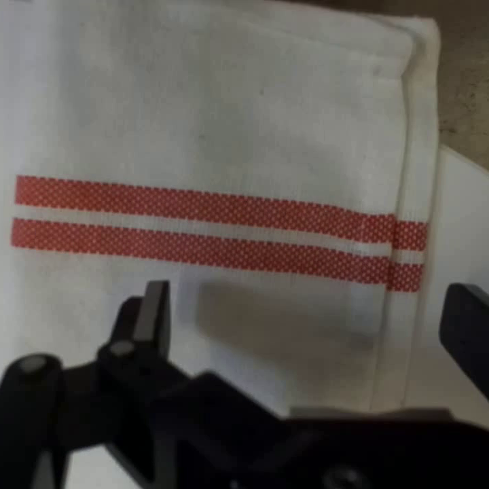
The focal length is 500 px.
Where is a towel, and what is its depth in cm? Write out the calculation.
Pixel: (226, 155)
Edge pixels: (14, 199), (429, 211)
Apparent size = sqrt((429 - 14)**2 + (211 - 199)**2) = 415 px
Actual size ~ 14.4 cm
Depth = focal length * actual size / apparent size = 500 * 14.4 / 415 = 17.3 cm
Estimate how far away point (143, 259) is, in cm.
17.4
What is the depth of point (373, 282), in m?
0.177
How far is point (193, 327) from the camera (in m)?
0.177
